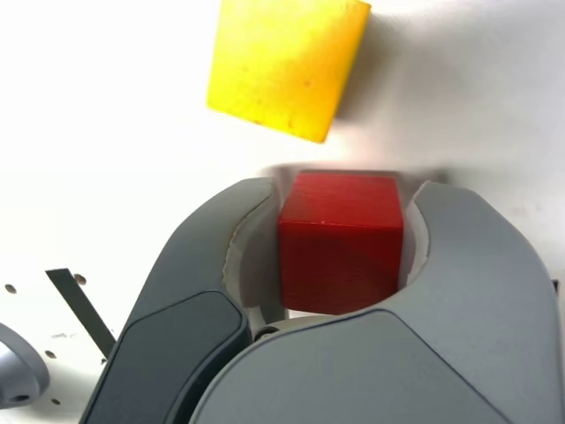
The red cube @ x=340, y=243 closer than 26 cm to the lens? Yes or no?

yes

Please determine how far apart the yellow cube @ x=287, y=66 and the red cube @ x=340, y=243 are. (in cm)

5.6 cm

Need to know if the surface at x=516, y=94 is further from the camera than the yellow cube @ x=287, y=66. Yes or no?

yes

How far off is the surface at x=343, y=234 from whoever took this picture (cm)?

11.0 cm

